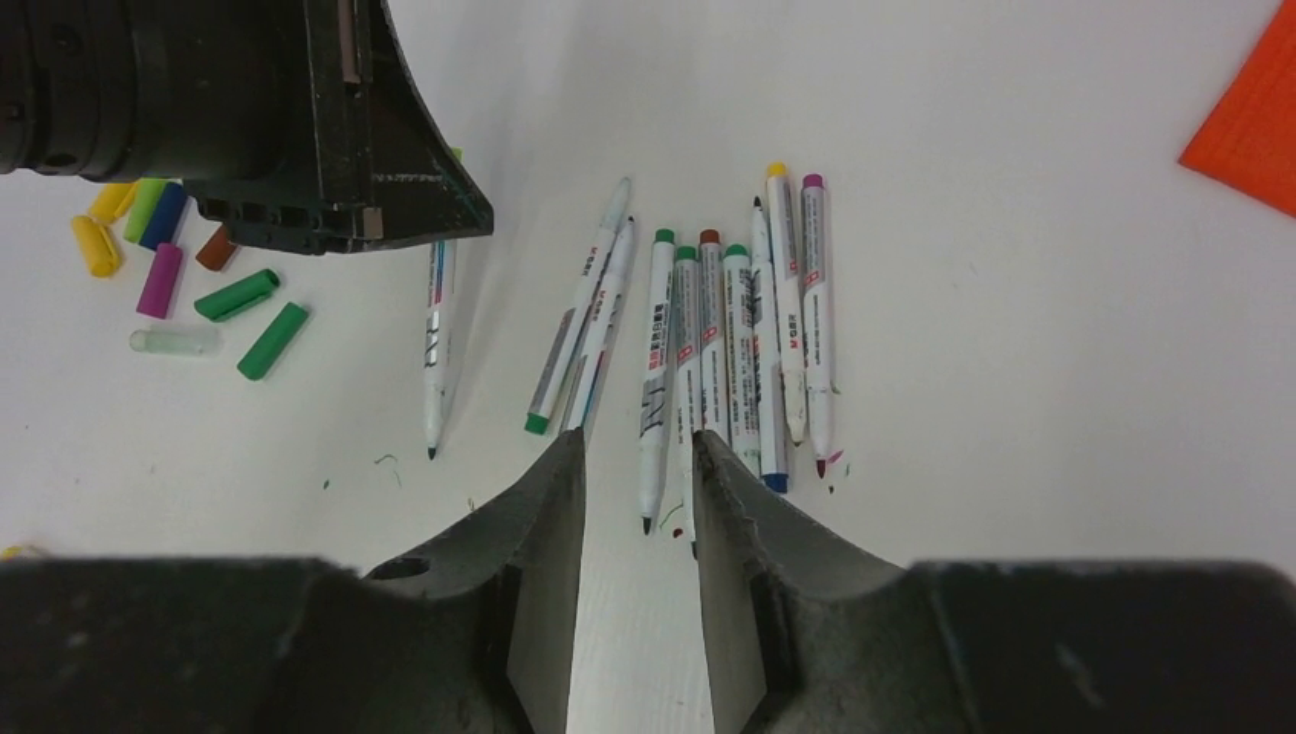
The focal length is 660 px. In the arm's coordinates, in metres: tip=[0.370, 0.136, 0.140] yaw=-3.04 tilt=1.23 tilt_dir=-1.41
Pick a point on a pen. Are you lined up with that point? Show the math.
Pen: at (654, 404)
Where the gripper would land if it went straight down: (694, 514)
Offset right in the picture ≈ -0.015 m
Offset up in the picture ≈ 0.045 m
Picture right, in the arm's axes = (cos(yaw), sin(yaw)) = (cos(-3.04), sin(-3.04)) = (-0.995, -0.101)
Picture up, in the arm's axes = (-sin(yaw), cos(yaw)) = (0.101, -0.995)
Move = offset right × picture right + offset up × picture up = -0.015 × (-0.995, -0.101) + 0.045 × (0.101, -0.995) = (0.019, -0.043) m
New position = tip + move = (0.370, 0.136) + (0.019, -0.043) = (0.389, 0.093) m
Length of the move = √(0.019² + (-0.043)²) = 0.047 m
Lined up (within 0.02 m)? 0.047 ≥ 0.02, so no
